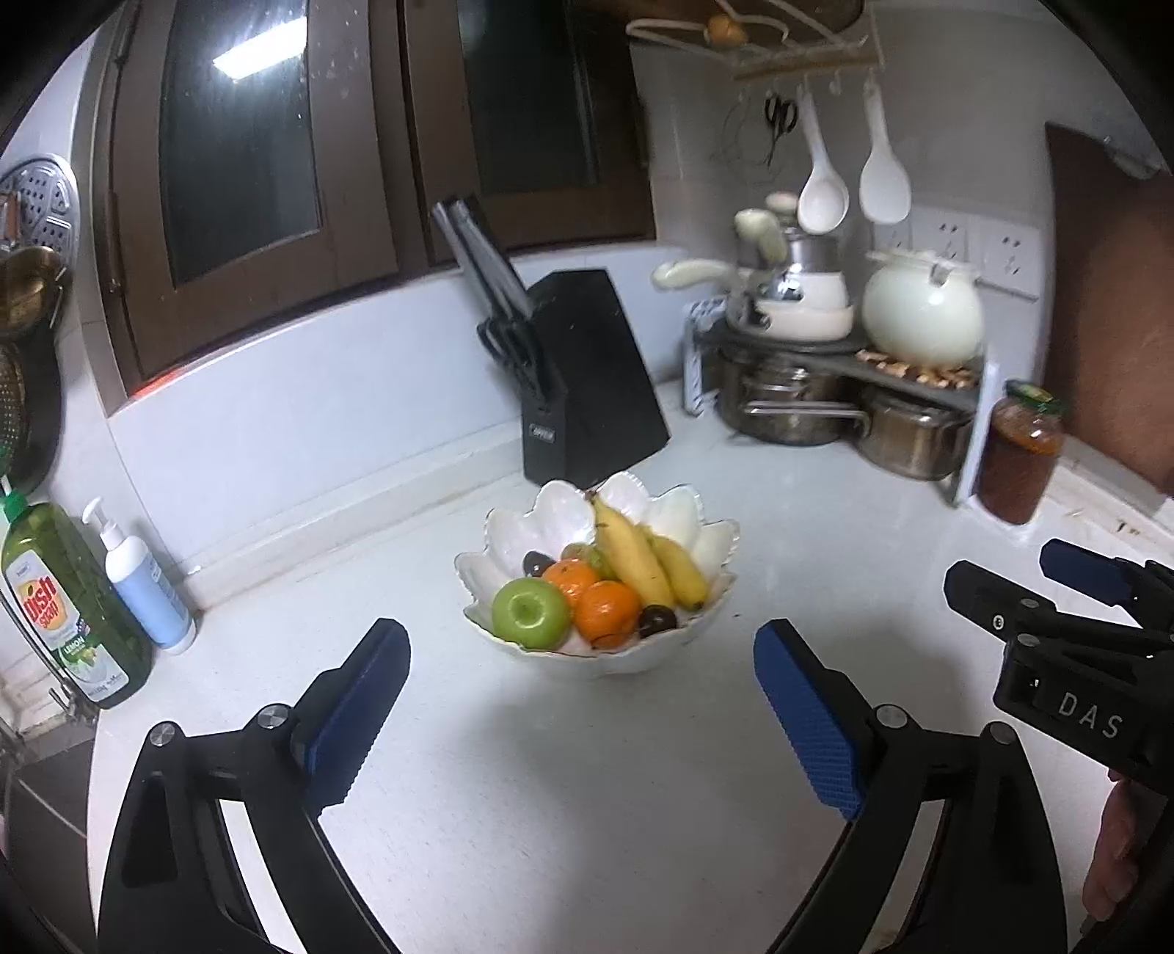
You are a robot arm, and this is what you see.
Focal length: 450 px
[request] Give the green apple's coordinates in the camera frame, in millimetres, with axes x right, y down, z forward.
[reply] (-31, 70, 271)
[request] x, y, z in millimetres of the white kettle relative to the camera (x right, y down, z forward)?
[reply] (355, -193, 343)
